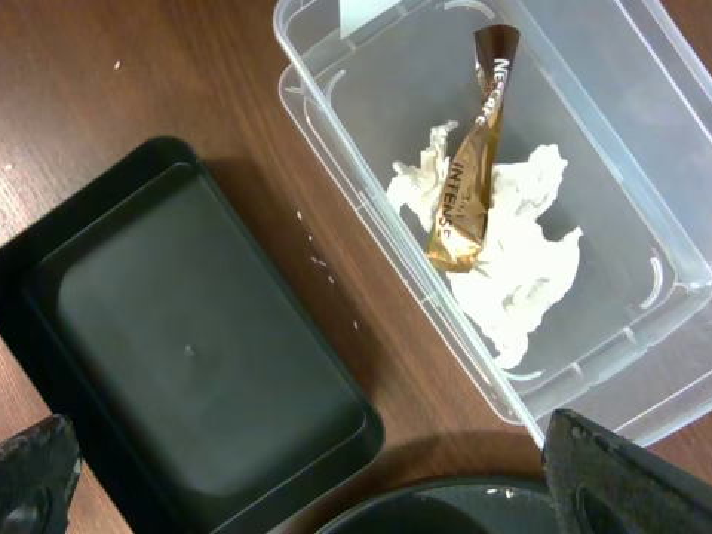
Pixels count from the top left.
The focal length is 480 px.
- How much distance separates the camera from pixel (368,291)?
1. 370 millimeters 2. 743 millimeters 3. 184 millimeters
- 1. 370 millimeters
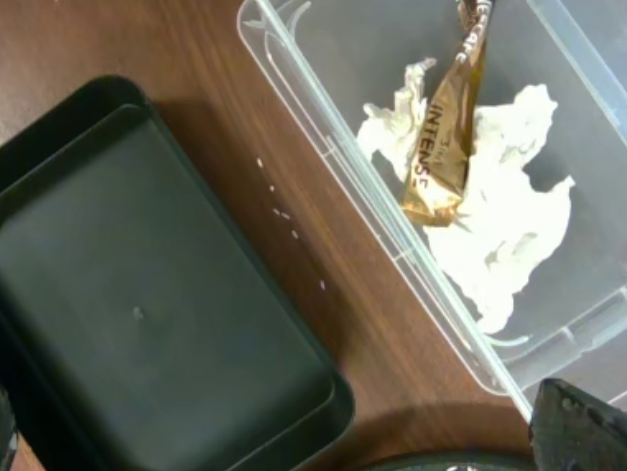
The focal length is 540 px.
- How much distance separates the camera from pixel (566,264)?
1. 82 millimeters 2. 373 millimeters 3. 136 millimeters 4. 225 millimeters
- 2. 373 millimeters
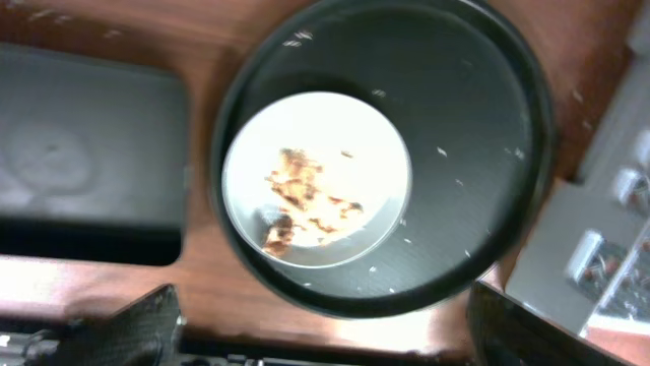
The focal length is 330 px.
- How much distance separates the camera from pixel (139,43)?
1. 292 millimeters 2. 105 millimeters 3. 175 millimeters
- 1. 292 millimeters
